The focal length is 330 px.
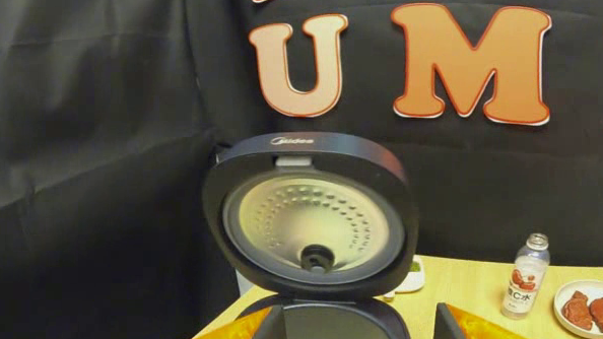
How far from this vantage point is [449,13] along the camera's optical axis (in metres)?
0.59

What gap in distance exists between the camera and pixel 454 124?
66.8 cm

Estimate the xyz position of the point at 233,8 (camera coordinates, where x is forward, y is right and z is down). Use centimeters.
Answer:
(97.1, -25.1, -61.9)

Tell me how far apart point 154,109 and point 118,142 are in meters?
0.18

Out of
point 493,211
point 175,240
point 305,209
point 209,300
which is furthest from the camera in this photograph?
point 209,300

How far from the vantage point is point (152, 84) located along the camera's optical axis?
0.91 meters

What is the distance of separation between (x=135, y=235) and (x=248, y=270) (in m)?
0.61

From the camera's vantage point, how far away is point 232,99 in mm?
1098

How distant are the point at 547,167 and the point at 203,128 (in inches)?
41.40

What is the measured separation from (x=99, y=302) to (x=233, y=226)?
68.6cm

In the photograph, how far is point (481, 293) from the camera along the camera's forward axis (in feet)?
1.86

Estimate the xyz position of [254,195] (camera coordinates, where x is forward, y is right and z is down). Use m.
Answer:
(0.337, -0.050, 0.030)

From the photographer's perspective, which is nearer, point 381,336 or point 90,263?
point 381,336

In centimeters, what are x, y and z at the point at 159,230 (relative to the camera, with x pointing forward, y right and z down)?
(93.9, -45.2, 21.0)

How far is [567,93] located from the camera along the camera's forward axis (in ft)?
1.60

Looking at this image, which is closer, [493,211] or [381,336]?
[381,336]

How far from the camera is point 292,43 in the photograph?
86.8cm

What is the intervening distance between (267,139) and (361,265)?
209 millimetres

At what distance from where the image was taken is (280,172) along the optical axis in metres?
0.29

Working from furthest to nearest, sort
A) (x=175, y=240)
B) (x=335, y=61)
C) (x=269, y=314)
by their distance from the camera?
(x=175, y=240)
(x=335, y=61)
(x=269, y=314)

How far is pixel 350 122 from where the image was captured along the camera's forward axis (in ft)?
2.74

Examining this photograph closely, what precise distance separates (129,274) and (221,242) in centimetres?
65.9

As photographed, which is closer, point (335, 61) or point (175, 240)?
point (335, 61)
